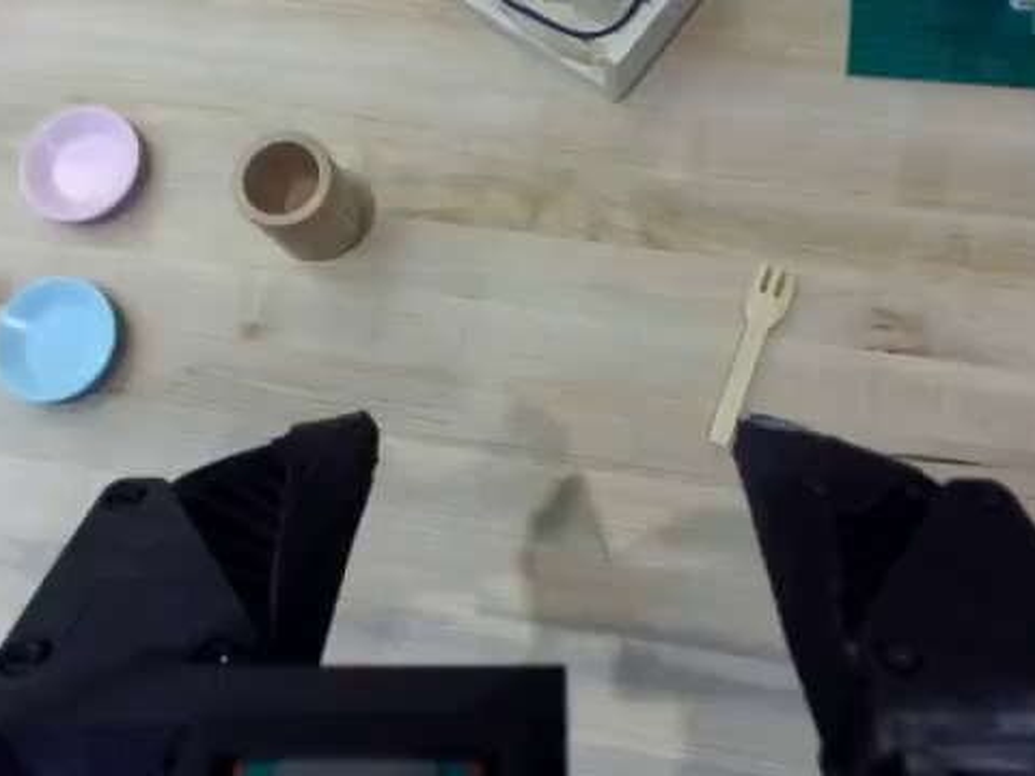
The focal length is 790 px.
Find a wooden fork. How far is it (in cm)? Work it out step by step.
Position in the image: (744, 348)
Opposite edges: (719, 446), (779, 266)
Span in the image = sqrt((779 - 719)^2 + (446 - 266)^2) = 190 px
Real span: about 11.4 cm
Distance = focal length * real span / span in the image = 790 * 11.4 / 190 = 47.4 cm
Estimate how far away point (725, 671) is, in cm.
42.7
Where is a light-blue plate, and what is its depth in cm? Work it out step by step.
Position in the image: (54, 339)
Opposite edges: (59, 276), (59, 404)
Span in the image = 404 - 276 = 128 px
Real span: about 8.0 cm
Distance = focal length * real span / span in the image = 790 * 8.0 / 128 = 49.4 cm
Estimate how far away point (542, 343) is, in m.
0.47
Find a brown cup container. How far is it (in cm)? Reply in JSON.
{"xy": [296, 190], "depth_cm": 47.4}
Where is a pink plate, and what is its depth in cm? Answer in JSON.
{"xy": [78, 164], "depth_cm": 51.1}
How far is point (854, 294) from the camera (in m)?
0.46
